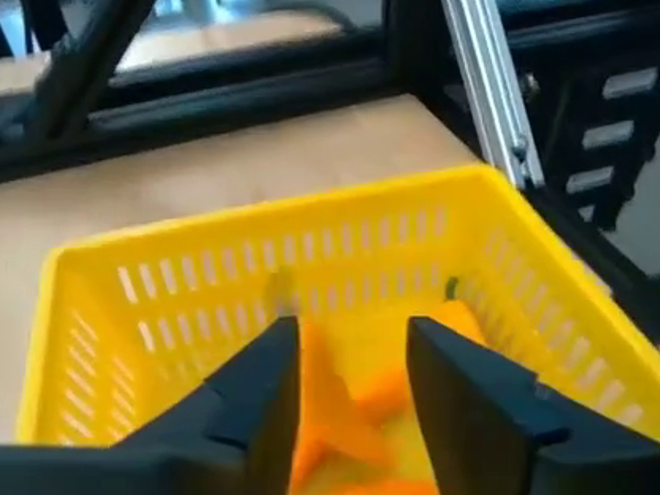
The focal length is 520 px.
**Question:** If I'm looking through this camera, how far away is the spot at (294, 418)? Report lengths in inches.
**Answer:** 3.6 in

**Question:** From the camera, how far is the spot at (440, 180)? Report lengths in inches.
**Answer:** 7.1 in

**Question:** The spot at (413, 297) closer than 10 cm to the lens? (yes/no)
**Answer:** No

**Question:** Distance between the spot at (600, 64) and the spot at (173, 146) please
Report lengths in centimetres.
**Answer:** 30.2 cm

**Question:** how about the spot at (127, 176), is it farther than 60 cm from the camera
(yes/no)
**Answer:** No

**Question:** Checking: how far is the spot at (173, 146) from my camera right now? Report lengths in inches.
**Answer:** 11.9 in

